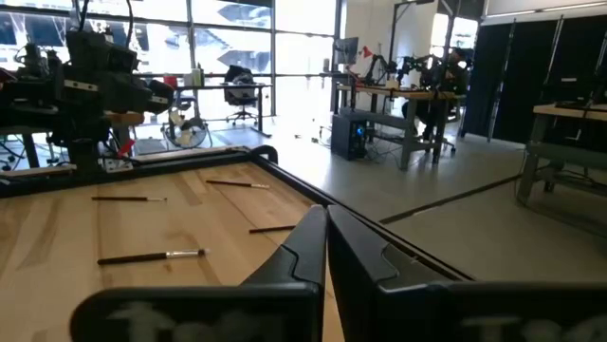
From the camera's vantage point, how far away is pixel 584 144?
7.769 feet

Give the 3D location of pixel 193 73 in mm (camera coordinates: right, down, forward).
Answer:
(-1413, -1238, 4020)

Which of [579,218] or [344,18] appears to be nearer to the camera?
[579,218]

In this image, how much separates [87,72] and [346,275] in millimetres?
575

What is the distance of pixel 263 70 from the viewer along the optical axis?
500.3 cm

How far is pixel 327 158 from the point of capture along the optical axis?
144.10 inches

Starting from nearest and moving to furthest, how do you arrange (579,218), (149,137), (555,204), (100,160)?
(100,160), (579,218), (555,204), (149,137)

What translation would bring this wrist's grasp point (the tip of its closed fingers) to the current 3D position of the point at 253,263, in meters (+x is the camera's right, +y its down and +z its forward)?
(-0.073, 0.105, 0.296)

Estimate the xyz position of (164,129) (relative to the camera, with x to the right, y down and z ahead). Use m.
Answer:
(-1.715, -0.491, 3.867)

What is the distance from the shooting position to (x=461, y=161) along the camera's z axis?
366.6cm

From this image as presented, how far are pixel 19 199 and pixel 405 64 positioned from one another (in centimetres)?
378.9

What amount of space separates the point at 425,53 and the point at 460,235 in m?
2.998

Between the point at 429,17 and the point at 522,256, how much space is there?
11.168 ft

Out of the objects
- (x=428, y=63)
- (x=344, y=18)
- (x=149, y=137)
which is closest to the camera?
(x=428, y=63)

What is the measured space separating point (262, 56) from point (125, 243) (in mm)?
4904

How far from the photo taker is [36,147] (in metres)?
2.294

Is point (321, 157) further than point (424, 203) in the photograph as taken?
Yes

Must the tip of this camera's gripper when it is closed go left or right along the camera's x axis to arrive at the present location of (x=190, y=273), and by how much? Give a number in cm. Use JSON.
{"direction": "left", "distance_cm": 14.9}

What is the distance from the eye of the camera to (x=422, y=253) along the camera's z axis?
413 millimetres

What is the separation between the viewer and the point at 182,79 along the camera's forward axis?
13.162 feet

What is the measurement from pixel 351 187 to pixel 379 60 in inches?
73.27

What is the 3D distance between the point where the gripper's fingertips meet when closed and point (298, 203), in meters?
0.472

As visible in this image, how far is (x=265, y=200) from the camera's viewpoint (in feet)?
1.932

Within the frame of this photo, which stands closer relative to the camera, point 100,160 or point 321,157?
point 100,160

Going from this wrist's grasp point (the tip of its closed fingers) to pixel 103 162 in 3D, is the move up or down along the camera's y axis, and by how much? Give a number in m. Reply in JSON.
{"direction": "up", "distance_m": 0.032}

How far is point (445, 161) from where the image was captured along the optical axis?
3694 mm

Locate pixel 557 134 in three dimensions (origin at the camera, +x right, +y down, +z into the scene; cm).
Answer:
(206.5, -27.8, 247.8)
